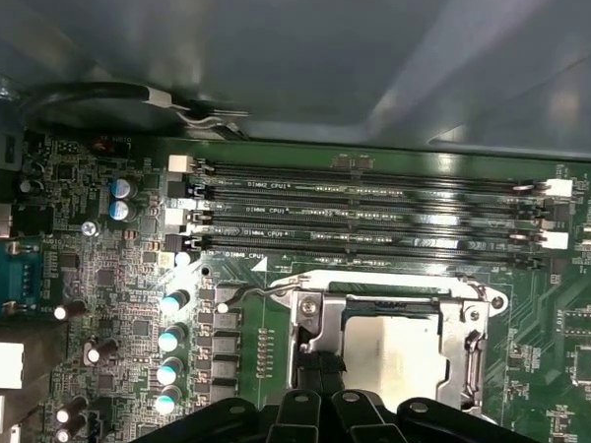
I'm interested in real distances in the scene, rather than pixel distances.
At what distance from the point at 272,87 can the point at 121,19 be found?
4.5 cm

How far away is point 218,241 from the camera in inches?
6.54

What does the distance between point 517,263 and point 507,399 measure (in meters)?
0.062

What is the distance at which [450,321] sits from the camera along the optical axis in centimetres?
16.3

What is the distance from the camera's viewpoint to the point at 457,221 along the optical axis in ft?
0.545

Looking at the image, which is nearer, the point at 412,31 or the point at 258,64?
the point at 412,31

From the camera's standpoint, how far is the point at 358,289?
167mm

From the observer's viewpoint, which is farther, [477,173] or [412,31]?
[477,173]

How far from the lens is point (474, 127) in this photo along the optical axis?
0.132m

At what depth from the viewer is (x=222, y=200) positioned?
164 mm

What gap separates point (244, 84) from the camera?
11.2 cm

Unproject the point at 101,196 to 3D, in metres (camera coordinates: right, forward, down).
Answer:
(-0.083, 0.167, -0.011)

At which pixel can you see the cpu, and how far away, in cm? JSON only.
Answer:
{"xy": [393, 349], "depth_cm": 16.2}

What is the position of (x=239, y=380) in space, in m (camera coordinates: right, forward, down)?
(-0.024, 0.169, 0.069)

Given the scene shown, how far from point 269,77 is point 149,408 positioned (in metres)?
0.148

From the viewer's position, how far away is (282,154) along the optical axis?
166 mm

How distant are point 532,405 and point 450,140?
123 millimetres

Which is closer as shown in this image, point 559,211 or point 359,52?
point 359,52
